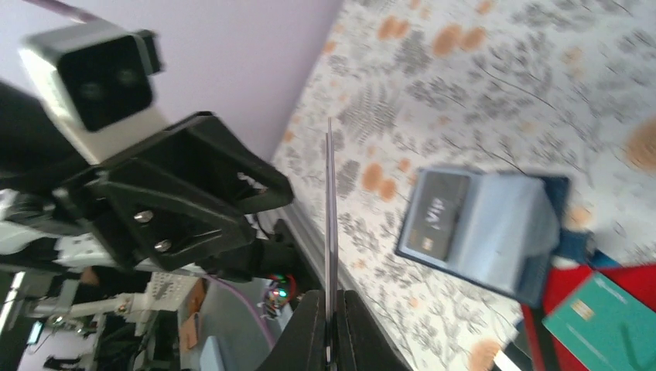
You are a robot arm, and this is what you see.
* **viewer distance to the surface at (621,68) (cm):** 25.0
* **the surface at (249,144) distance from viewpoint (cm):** 77.4
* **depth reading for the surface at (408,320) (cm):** 34.8
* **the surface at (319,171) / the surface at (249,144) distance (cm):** 26.6
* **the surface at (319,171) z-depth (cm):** 58.2
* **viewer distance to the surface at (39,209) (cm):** 24.9
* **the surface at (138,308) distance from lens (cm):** 125.6
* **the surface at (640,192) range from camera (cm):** 22.2
